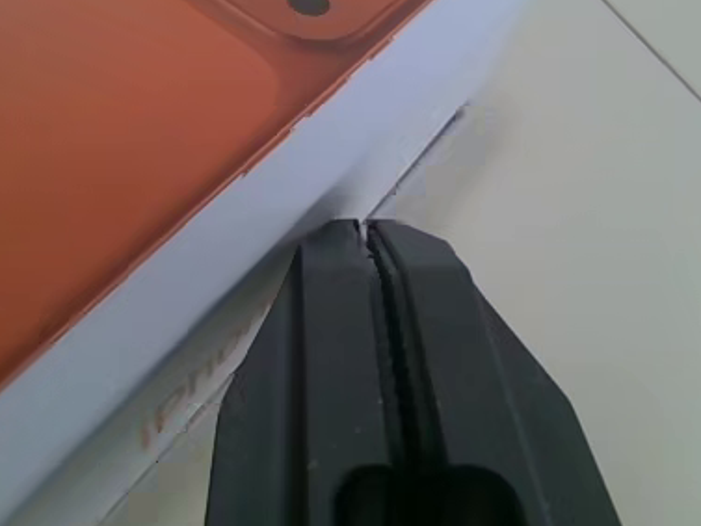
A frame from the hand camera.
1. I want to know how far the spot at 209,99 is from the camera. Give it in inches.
3.7 inches
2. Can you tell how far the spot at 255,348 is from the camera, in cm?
7.7 centimeters
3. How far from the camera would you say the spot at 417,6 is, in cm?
11.4 centimeters
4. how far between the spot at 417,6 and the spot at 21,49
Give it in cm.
6.0 centimeters
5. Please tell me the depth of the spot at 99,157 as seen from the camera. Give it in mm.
86 millimeters
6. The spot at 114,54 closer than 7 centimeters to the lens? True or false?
false
